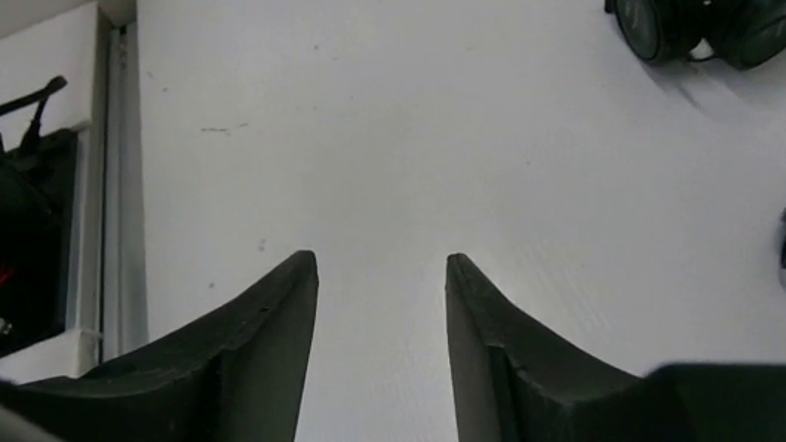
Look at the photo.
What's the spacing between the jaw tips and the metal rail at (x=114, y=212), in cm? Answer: approx. 35.4 cm
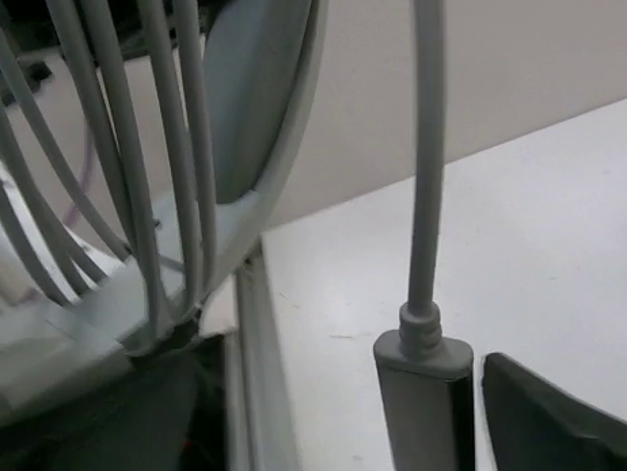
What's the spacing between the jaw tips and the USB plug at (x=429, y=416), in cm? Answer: approx. 3.4 cm
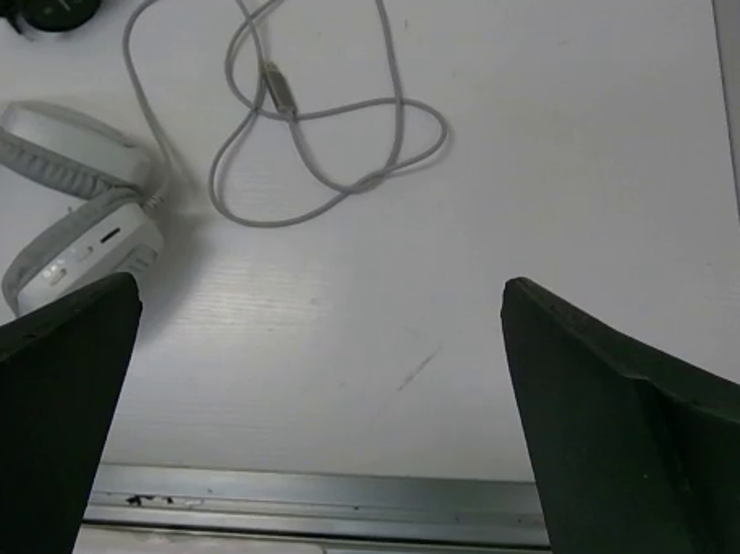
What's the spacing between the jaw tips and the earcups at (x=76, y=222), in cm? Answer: approx. 31.1 cm
